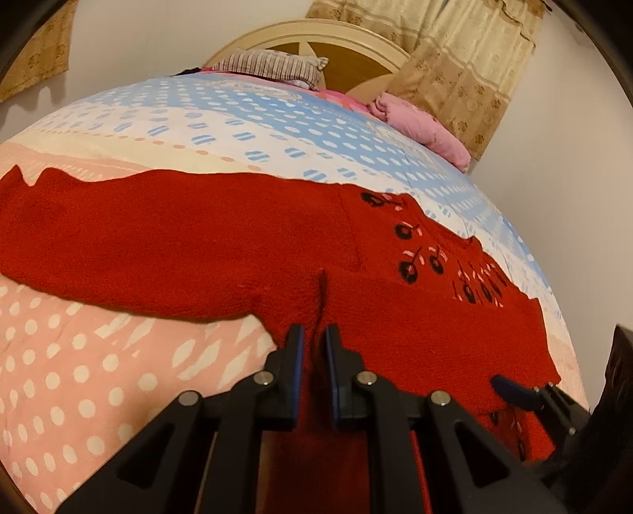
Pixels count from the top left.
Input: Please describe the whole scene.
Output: A black gripper is reaching over a bed where a piece of knitted clothing is spread out on a patterned cover. At the far end are a curved headboard, a pillow and a folded or bundled cloth. Patterned curtains hang against pale walls behind the bed.
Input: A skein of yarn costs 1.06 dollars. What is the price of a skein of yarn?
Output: 1.06 dollars
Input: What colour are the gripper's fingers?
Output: The gripper's fingers are black.
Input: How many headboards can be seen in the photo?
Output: There is one headboard.
Input: What distance is point (208, 108) from the camera at in mm?
Output: 329
Input: If I'm looking through this camera, how far away is the striped pillow located at (273, 65) in mm?
Output: 939
Input: depth of point (238, 103)
Measure in mm.
Output: 407
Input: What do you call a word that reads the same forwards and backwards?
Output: A palindrome
Input: How far does the camera sit from point (128, 167) in mm?
Output: 163
